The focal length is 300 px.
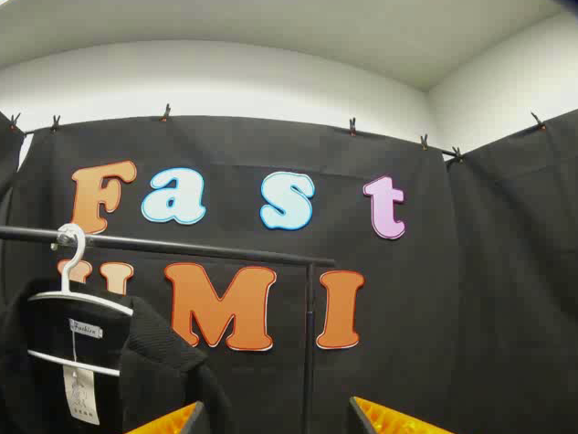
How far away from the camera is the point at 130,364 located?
233mm

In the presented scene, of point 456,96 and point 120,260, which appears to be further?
point 456,96

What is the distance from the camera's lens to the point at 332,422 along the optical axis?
2.848 feet

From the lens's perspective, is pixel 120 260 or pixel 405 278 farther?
pixel 405 278

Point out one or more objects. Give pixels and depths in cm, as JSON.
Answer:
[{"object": "garment", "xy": [140, 407], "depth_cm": 21.0}]

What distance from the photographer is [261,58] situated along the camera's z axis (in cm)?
202.1

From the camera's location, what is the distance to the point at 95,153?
1057mm

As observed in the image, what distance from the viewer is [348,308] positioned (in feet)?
3.46

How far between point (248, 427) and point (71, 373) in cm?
88.5

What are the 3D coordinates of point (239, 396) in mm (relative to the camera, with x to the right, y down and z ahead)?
(-174, 726, 851)

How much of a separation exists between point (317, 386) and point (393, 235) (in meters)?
0.78

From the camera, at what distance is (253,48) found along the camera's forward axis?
2047 mm

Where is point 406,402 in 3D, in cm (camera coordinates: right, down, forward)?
(53.8, 87.3, 93.6)

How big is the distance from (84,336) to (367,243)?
1.07 metres

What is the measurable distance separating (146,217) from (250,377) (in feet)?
2.58

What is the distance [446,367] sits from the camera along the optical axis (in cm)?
102.7

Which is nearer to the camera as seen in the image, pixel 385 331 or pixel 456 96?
pixel 385 331

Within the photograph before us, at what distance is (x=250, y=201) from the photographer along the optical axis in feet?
3.67
